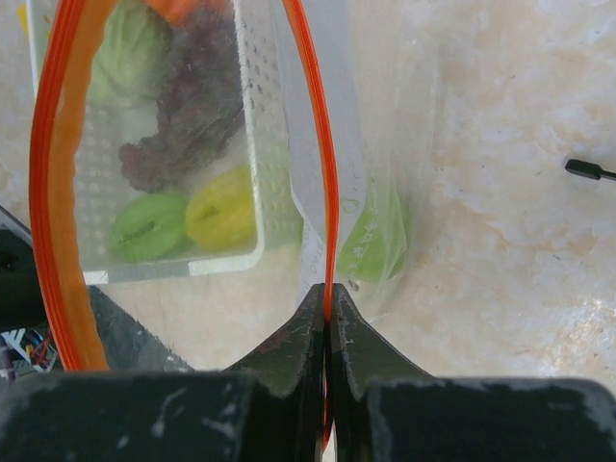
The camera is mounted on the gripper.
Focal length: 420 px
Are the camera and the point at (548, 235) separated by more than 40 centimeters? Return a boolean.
false
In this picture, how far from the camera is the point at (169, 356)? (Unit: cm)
about 42.5 centimeters
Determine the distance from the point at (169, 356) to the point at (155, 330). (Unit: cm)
about 3.0 centimeters
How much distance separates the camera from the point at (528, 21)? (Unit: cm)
about 29.0 centimeters
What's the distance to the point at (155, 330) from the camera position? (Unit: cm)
about 43.2 centimeters
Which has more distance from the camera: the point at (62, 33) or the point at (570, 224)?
the point at (570, 224)
